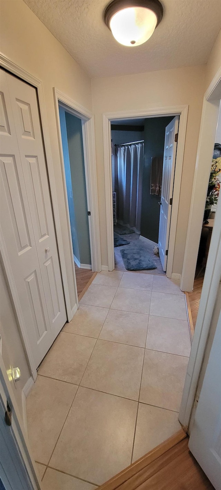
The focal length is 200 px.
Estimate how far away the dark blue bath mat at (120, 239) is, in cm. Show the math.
Opposite edges: (113, 242), (129, 242)
Actual span ≈ 32.3 cm
Span in pixels = 129 - 113 = 16 px
Distance from the camera = focal length * actual span / span in pixels = 200 * 32.3 / 16 = 403.7 cm
